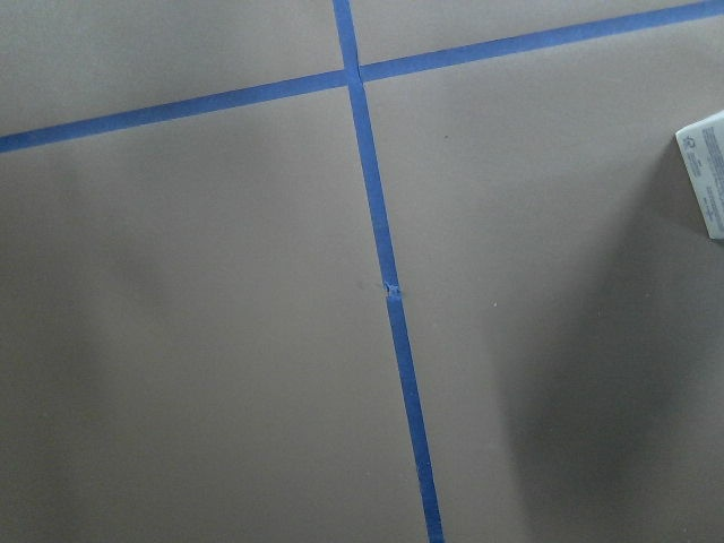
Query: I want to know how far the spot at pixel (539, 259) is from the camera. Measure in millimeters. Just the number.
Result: 326
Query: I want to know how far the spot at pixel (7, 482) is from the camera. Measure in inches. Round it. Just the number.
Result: 14
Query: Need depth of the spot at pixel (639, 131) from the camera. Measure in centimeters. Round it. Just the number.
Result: 32
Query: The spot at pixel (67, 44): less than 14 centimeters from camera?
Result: no
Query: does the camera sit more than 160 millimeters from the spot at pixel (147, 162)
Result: yes
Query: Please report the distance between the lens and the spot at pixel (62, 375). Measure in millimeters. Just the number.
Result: 337
